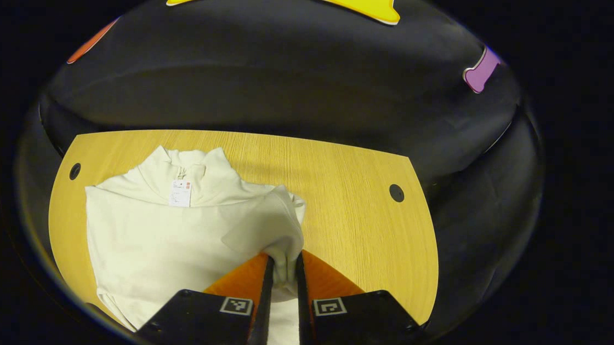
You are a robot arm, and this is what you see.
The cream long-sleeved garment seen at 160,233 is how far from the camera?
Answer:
18.0cm
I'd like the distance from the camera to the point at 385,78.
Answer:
30.1cm
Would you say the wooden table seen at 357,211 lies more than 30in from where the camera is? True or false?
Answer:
false
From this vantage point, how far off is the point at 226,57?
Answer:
21.4cm
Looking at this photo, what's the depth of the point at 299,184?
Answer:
32.4cm
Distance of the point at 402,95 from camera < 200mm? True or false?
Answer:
false
